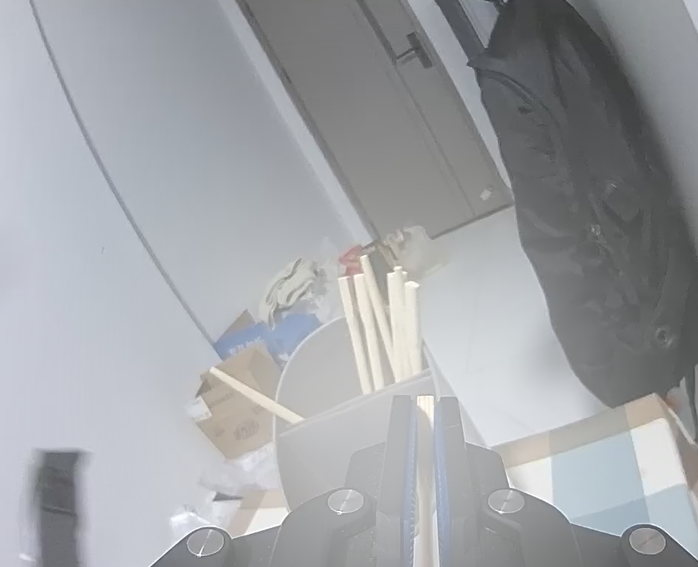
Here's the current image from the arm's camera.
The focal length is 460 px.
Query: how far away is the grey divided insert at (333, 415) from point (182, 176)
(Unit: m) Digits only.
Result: 1.60
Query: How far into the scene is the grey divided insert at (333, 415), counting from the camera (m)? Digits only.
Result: 0.24
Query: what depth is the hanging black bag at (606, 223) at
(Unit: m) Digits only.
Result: 0.33
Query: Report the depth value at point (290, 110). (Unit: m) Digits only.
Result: 2.43
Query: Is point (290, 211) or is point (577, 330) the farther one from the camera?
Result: point (290, 211)
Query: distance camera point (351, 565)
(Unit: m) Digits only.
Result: 0.07
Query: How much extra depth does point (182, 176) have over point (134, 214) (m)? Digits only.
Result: 0.26
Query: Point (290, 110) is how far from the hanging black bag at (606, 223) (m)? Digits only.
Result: 2.36
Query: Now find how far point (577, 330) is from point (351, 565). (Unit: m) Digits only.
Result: 0.41
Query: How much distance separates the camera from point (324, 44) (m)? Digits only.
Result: 2.25
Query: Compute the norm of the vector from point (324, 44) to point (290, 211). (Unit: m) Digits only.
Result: 0.96
